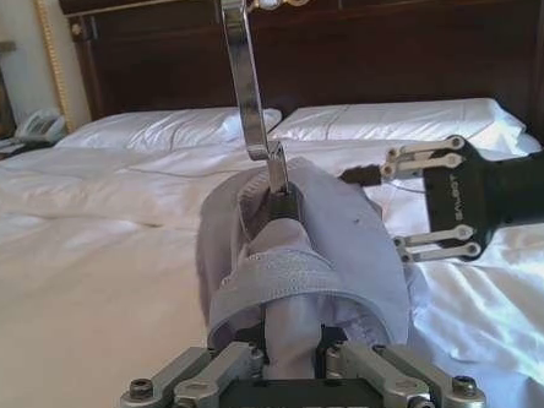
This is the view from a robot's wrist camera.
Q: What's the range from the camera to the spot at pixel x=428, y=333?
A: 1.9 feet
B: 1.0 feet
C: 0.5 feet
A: A: 1.9 feet
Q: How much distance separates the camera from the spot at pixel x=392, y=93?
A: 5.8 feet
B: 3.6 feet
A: A: 5.8 feet
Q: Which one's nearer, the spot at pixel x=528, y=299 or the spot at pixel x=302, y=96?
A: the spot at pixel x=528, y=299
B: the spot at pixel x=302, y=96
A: A: the spot at pixel x=528, y=299
